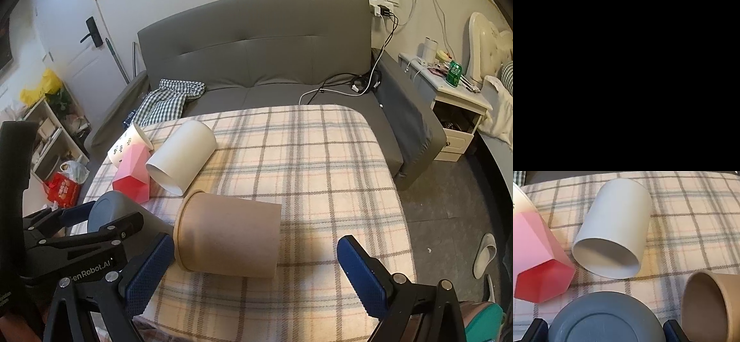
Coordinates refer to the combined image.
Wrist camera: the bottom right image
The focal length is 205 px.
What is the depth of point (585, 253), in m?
0.221
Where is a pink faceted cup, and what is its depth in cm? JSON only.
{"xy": [537, 261], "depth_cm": 17.4}
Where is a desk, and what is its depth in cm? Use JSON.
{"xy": [712, 227], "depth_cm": 25.7}
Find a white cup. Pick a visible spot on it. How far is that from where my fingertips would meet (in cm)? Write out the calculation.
Where the fingertips would meet: pixel (604, 323), depth ≈ 13.1 cm
White cup: pixel (612, 227), depth ≈ 17.8 cm
Forward = object depth − fingertip depth = 17.8 − 13.1 = 4.7 cm
Right of the fingertips ≈ 0.7 cm
Down from the fingertips ≈ -7.2 cm
Distance = √(forward² + right² + down²) = √(4.7² + 0.7² + (-7.2)²) = 8.6 cm
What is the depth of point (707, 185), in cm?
30.4
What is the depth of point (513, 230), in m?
0.209
